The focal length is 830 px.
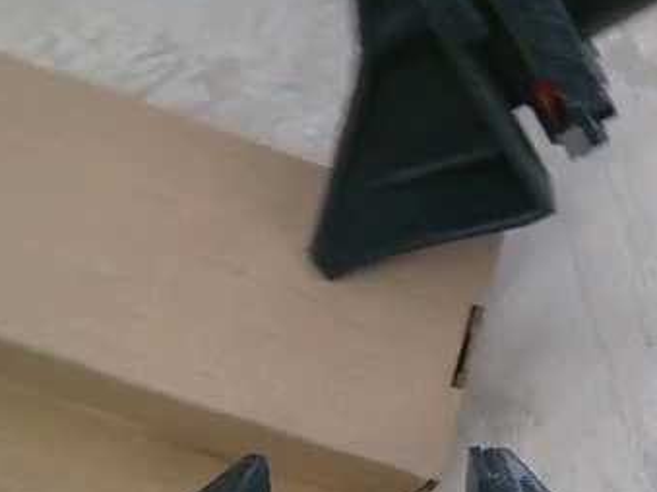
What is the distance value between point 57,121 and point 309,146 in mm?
104

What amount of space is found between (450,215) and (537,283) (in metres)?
0.109

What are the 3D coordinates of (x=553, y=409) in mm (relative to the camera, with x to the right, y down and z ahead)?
(87, 63, 311)

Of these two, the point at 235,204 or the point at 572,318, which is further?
the point at 572,318

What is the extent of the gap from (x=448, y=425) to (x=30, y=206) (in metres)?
0.144

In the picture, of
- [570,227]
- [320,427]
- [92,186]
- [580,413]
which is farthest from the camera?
[570,227]

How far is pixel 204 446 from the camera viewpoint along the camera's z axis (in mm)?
273

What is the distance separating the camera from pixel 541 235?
0.345 metres

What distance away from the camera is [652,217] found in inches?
14.00

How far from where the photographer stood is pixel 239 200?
275 millimetres

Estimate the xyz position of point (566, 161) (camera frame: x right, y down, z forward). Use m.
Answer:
(0.106, -0.037, 0.363)

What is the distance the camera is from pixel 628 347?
32.7cm

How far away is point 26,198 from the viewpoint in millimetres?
267

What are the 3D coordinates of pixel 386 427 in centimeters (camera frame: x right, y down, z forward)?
(1.8, 5.5, 24.7)

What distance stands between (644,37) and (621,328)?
0.513 feet

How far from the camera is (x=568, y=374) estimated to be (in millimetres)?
319

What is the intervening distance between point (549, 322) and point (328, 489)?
116mm

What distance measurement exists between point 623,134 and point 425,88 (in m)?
0.189

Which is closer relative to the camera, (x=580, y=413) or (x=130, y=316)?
(x=130, y=316)

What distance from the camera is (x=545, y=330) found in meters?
0.326

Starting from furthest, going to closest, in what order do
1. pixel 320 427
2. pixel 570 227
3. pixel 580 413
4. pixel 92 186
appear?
pixel 570 227 → pixel 580 413 → pixel 92 186 → pixel 320 427

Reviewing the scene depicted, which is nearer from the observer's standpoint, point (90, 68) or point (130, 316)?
point (130, 316)

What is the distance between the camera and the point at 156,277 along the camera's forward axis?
0.260 meters
